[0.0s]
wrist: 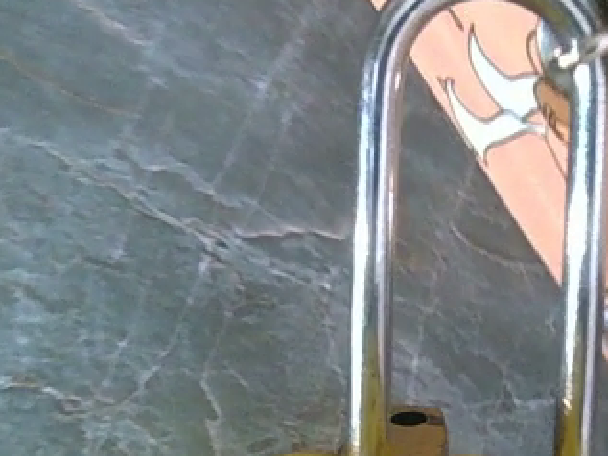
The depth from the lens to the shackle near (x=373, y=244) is 69 millimetres.
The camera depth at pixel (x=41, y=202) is 111 millimetres.
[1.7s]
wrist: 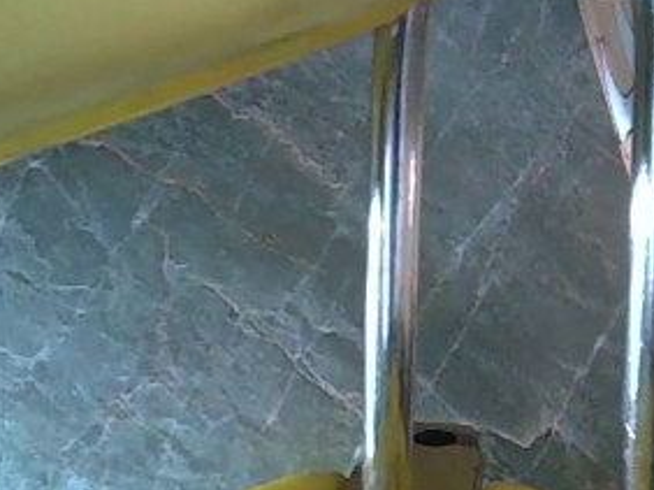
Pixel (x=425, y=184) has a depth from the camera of 120 millimetres.
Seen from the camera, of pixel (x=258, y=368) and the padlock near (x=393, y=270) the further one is pixel (x=258, y=368).
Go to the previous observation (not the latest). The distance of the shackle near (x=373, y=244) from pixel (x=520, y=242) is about 61 millimetres.
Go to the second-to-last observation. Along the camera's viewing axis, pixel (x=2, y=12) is 112 millimetres out.
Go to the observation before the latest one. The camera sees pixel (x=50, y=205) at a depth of 111 millimetres.
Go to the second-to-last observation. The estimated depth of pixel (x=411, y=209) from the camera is 120 millimetres.
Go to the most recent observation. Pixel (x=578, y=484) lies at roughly 116 millimetres from the camera.
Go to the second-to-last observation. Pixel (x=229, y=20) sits 118 millimetres from the camera.
